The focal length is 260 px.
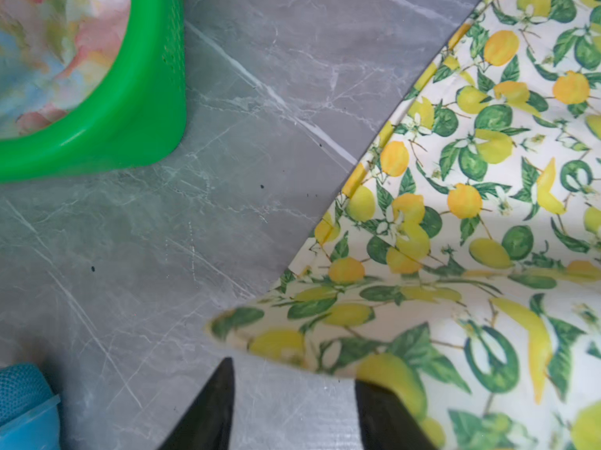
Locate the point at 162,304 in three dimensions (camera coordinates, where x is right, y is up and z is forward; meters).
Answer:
(-0.099, -0.054, 0.189)

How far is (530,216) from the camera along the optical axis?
0.174m

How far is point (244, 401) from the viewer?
0.580 feet

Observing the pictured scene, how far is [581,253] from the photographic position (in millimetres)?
167

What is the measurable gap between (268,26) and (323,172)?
0.402 ft

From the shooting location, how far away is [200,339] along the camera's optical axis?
0.604 ft

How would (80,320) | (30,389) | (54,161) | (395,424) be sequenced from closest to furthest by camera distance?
(395,424) → (54,161) → (30,389) → (80,320)

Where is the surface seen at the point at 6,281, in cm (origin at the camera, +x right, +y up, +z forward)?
(-22.7, -4.1, 20.0)

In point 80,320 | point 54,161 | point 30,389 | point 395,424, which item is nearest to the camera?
point 395,424

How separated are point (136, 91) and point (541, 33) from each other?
0.264 metres

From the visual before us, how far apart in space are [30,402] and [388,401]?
0.707 feet

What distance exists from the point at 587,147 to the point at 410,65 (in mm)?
126

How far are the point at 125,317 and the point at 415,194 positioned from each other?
0.726ft

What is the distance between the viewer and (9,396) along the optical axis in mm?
154

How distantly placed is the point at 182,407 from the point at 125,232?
12.4 centimetres

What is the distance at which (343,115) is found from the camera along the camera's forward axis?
197mm

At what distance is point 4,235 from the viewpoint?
20.5 centimetres

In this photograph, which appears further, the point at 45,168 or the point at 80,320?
the point at 80,320

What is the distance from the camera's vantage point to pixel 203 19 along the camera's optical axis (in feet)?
0.709

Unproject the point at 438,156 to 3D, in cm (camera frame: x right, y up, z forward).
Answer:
(9.5, 4.4, 18.4)

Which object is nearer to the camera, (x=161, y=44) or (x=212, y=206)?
(x=161, y=44)

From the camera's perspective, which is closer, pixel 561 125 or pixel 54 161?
pixel 54 161

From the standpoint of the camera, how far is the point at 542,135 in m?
0.176
